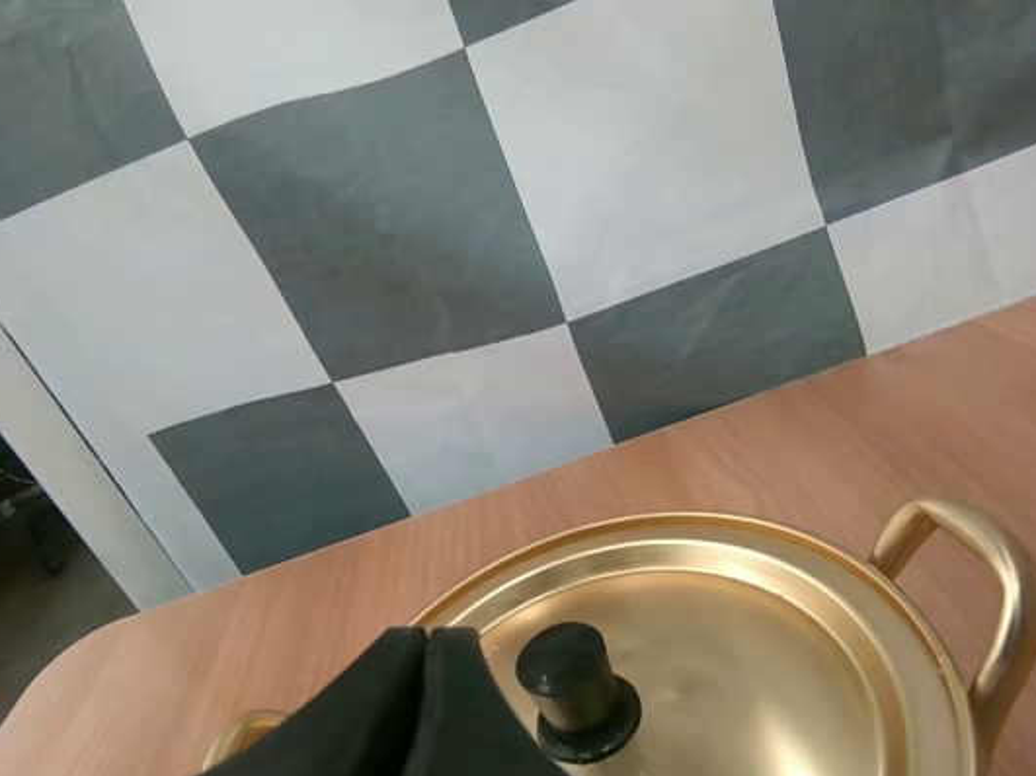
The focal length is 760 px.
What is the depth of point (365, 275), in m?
0.443
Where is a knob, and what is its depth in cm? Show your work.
Location: (588, 706)
Edges: (555, 624), (601, 757)
Span in pixels = √((601 − 555)² + (757 − 624)²) = 141 px
True span ≈ 3.3 cm
Depth = focal length × true span ÷ span in pixels = 760 × 3.3 ÷ 141 = 17.8 cm
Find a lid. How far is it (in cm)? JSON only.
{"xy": [793, 739], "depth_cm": 17.8}
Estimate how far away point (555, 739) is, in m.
0.187
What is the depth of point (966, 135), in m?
0.411
